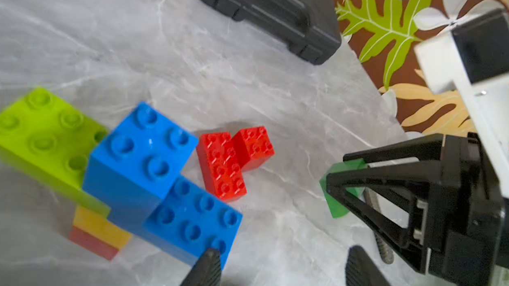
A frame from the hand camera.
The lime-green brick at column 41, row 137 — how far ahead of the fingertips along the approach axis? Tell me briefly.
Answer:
Roughly 46 millimetres.
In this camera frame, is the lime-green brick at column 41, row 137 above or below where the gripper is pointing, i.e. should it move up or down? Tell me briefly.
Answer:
Up in the wrist-cam view.
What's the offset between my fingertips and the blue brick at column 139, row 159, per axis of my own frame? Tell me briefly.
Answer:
I'd say 58 millimetres to the left, 20 millimetres up and 29 millimetres forward.
